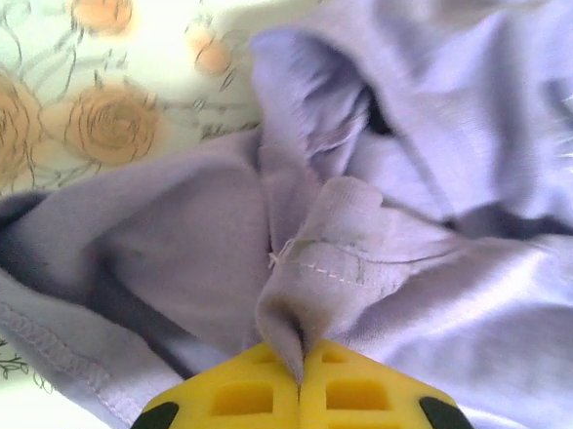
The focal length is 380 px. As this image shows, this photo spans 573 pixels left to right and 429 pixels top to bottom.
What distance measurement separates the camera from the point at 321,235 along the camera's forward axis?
0.325ft

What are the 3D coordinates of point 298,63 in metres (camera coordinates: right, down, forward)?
(0.004, -0.050, 0.127)

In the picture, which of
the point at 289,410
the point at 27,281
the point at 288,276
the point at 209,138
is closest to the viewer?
the point at 289,410

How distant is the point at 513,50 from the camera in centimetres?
12.7

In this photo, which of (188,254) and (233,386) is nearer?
(233,386)

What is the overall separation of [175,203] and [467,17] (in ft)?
0.392

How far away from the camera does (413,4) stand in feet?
0.445

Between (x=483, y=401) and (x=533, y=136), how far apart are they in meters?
0.088

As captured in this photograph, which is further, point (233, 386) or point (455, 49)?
point (455, 49)

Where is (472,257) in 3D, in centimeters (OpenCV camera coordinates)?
(6.0, 1.4, 12.0)

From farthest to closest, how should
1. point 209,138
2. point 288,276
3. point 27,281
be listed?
1. point 209,138
2. point 27,281
3. point 288,276

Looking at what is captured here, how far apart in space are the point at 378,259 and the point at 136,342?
0.246 feet

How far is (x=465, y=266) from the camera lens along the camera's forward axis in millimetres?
119

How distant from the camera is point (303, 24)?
0.123m

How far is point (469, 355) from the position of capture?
0.116 meters

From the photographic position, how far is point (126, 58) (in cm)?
12.9

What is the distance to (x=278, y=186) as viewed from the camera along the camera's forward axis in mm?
121

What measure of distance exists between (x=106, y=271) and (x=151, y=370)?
0.108 feet

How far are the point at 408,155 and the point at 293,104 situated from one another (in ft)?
0.136

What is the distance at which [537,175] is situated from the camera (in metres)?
0.127

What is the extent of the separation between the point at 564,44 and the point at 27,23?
18.2 centimetres

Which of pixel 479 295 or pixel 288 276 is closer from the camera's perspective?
pixel 288 276

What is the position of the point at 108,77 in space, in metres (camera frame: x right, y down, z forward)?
(-0.059, -0.046, 0.128)
